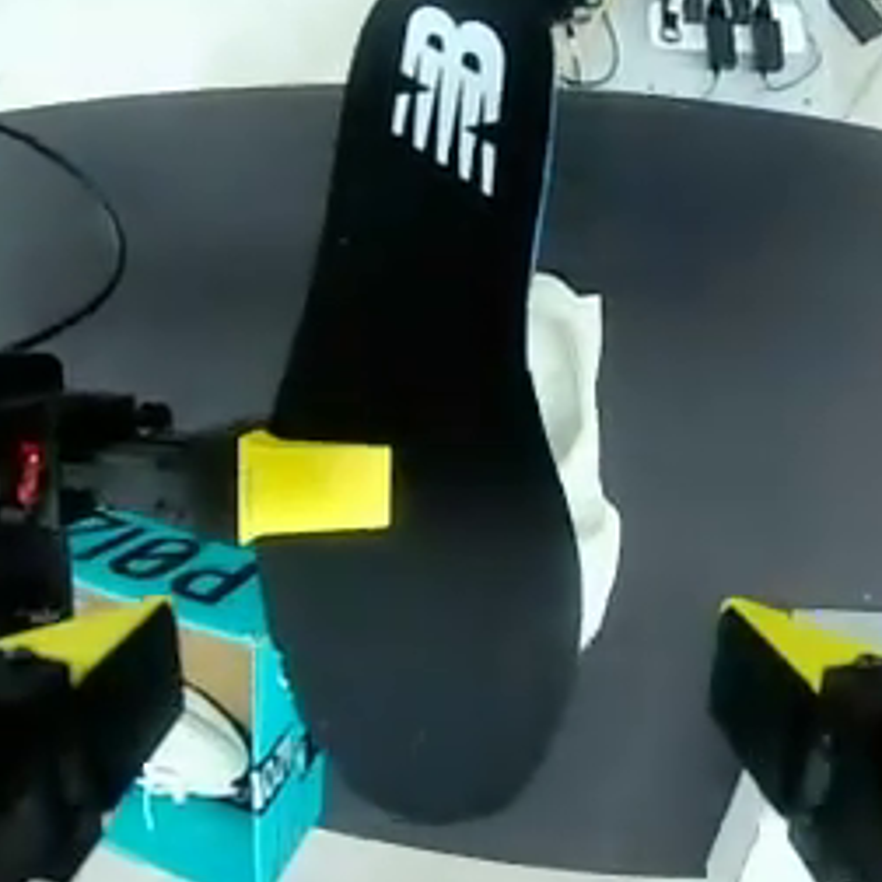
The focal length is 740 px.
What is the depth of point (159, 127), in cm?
63.6
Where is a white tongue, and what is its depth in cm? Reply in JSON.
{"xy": [558, 320], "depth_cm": 49.3}
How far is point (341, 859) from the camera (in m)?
1.492
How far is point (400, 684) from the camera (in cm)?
19.4
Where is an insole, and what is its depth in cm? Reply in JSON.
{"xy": [428, 631], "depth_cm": 19.2}
